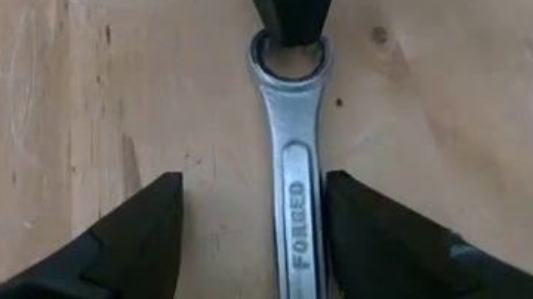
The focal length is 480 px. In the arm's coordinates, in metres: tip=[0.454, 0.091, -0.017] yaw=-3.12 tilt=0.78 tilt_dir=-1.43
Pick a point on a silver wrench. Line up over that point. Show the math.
Silver wrench: pixel (298, 225)
Where the gripper would land: (253, 187)
Gap right in the picture ≈ 0.008 m
Gap up in the picture ≈ -0.013 m
Picture right, in the arm's axes = (cos(yaw), sin(yaw)) = (cos(-3.12), sin(-3.12)) = (-1.000, -0.022)
Picture up, in the arm's axes = (-sin(yaw), cos(yaw)) = (0.022, -1.000)
Move = gap right × picture right + gap up × picture up = 0.008 × (-1.000, -0.022) + (-0.013) × (0.022, -1.000) = (-0.008, 0.013) m
Target = tip + move = (0.454, 0.091) + (-0.008, 0.013) = (0.446, 0.104) m
Distance to move = √((-0.008)² + 0.013²) = 0.015 m
Lined up before moving (within 0.02 m)? 0.015 < 0.02, so yes
